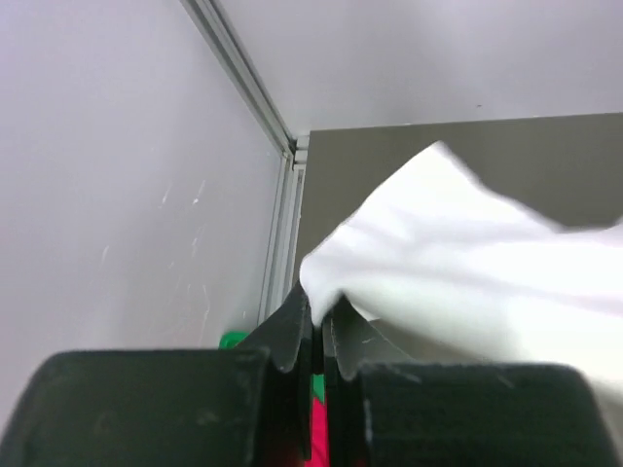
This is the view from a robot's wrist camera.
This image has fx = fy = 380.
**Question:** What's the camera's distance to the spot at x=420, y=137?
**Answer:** Depth: 25.5 inches.

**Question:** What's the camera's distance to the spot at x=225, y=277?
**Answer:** Depth: 21.9 inches.

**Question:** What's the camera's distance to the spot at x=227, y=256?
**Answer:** Depth: 22.0 inches.

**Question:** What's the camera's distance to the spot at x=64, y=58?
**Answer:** Depth: 12.0 inches.

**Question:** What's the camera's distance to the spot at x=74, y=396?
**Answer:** Depth: 1.3 inches.

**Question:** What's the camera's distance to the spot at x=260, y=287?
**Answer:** Depth: 26.2 inches.

